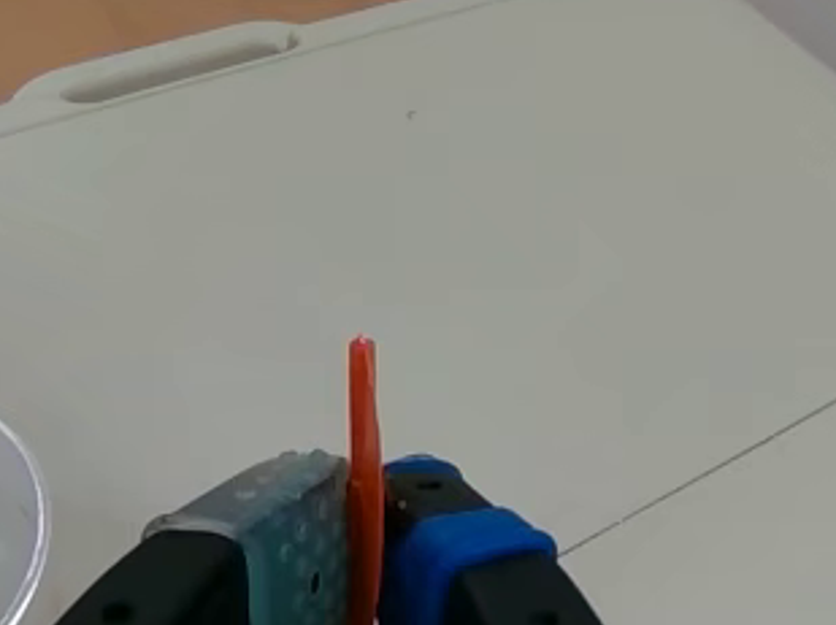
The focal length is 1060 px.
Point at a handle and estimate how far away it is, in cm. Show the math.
Position in the image: (104, 79)
Edges: (23, 99), (296, 31)
Size in pixels = √((296 - 23)² + (99 - 31)²) = 281 px
Physical size ≈ 12.3 cm
Depth = focal length · physical size / size in pixels = 1060 · 12.3 / 281 = 46.4 cm
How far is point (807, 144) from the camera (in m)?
0.459
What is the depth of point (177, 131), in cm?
41.0
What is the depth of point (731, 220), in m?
0.423
